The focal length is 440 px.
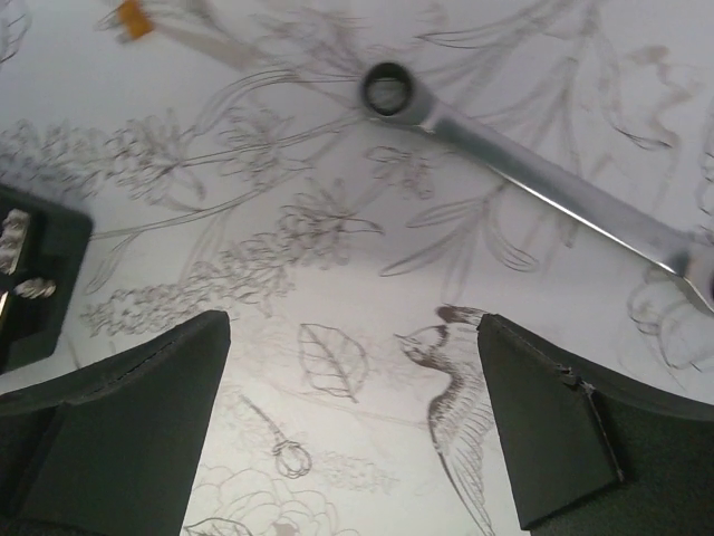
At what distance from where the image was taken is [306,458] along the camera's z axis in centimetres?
24.0

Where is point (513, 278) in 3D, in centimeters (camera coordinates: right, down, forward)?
(8.0, 0.4, 23.0)

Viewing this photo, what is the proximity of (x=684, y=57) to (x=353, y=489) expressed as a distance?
0.933 feet

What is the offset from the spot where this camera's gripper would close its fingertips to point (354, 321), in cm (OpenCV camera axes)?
(0.2, 0.9, 8.5)

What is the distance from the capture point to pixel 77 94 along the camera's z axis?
0.231 meters

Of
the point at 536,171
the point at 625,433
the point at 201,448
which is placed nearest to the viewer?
the point at 625,433

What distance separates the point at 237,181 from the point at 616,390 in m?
0.200

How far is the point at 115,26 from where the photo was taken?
228 millimetres

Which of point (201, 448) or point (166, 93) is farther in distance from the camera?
point (166, 93)

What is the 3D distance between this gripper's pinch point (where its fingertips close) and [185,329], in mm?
51

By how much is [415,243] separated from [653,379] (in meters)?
0.145

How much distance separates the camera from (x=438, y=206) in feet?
0.750

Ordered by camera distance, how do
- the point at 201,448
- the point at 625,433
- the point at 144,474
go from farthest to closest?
1. the point at 201,448
2. the point at 144,474
3. the point at 625,433

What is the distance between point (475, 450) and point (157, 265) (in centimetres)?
19.9

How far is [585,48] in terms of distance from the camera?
0.221 meters

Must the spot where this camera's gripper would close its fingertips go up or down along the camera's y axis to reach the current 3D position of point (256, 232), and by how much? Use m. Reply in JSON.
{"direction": "up", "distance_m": 0.038}

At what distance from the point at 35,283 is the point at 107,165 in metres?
0.070

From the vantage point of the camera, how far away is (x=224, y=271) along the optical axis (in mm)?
235

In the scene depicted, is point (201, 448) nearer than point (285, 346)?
Yes

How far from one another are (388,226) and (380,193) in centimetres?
1.7

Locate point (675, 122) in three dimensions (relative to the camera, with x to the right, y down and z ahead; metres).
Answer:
(0.161, -0.076, 0.222)

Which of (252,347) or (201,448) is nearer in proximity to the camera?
(201,448)

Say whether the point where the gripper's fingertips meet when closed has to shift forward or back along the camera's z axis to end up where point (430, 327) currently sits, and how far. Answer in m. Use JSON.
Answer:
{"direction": "forward", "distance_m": 0.084}

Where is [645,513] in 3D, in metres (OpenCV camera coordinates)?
(0.044, 0.038, 0.067)

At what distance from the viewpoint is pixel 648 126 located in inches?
8.76

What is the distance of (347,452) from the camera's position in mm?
239

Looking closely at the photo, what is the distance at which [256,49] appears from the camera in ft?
0.744
